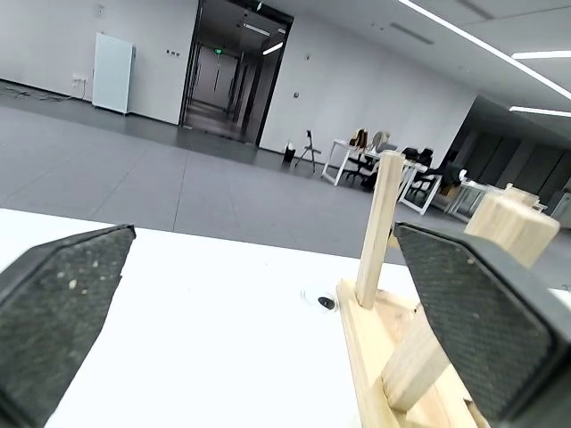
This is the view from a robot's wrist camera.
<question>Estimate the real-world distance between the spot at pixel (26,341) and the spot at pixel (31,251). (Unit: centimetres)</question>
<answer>roughly 2.4 cm</answer>
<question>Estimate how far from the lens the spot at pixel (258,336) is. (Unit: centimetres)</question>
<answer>roughly 30.4 cm</answer>
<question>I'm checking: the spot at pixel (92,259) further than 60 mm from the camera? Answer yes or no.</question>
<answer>yes</answer>
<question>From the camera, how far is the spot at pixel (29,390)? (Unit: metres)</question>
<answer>roughly 0.066 m</answer>
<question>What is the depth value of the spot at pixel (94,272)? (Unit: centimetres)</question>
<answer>roughly 8.7 cm</answer>
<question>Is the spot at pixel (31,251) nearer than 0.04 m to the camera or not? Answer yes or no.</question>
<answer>no</answer>
